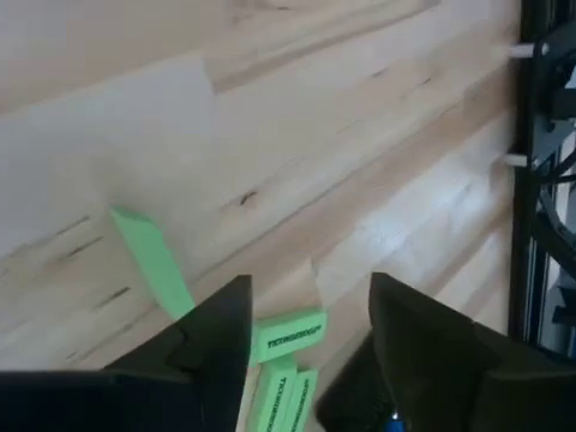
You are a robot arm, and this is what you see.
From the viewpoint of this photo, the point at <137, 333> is 17.7cm away.
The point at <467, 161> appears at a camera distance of 34.9cm.
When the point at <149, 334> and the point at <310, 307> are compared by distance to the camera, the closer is the point at <149, 334>.
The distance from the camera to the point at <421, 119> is 28.7cm.
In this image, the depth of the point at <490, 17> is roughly 31.8cm.
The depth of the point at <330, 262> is 25.6cm.
